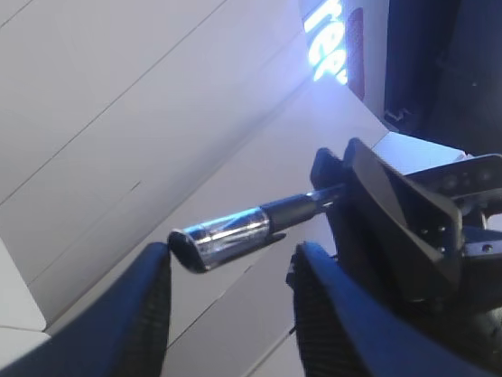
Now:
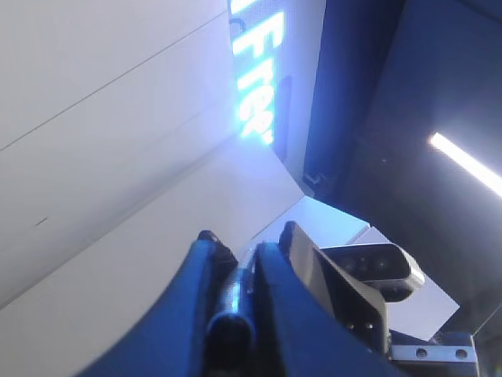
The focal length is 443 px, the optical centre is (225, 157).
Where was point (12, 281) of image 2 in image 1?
[117, 241]
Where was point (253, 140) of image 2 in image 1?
[327, 81]
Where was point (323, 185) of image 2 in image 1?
[407, 121]
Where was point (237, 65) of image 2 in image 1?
[302, 4]
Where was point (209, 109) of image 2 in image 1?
[279, 56]
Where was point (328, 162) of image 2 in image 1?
[410, 95]
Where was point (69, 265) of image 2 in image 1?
[164, 223]
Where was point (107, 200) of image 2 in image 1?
[191, 159]
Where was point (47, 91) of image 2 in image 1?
[123, 60]
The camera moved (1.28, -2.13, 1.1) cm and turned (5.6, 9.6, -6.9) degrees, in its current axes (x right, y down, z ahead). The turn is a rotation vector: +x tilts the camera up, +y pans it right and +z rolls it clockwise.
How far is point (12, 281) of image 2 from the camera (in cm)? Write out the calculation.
Match in image 1: (117, 241)
Lens distortion: small
Corrected for the turn = (117, 241) rotated by (-5.6, -9.6, 6.9) degrees = (18, 274)
Disparity in y = 274 - 281 = -7 px, too small to triangulate
Depth: about 169.1 cm
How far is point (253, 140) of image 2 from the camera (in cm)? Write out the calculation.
Match in image 1: (327, 81)
Lens distortion: small
Corrected for the turn = (327, 81) rotated by (-5.6, -9.6, 6.9) degrees = (256, 134)
Disparity in y = 134 - 140 = -6 px, too small to triangulate
Depth: about 185.1 cm
